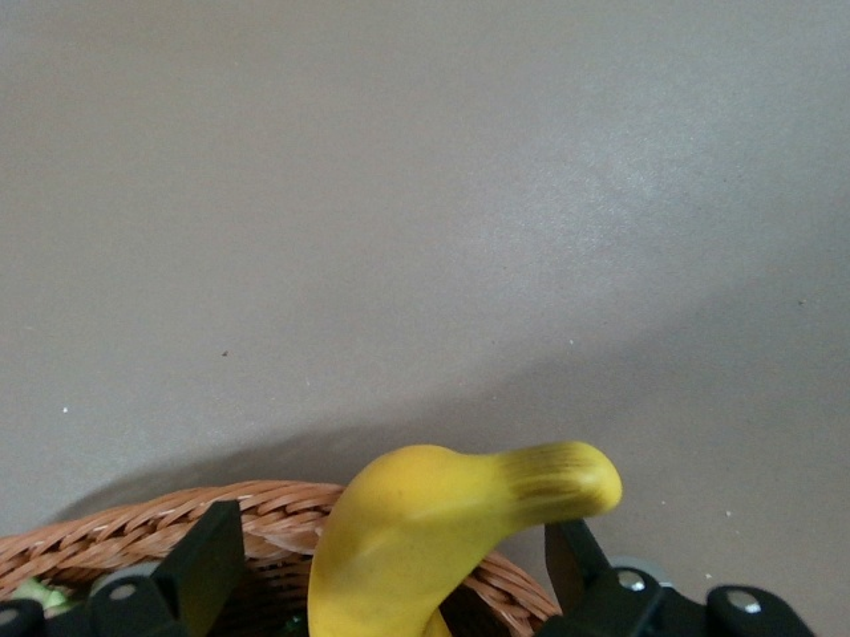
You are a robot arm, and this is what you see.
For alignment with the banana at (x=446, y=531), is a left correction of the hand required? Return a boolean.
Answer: False
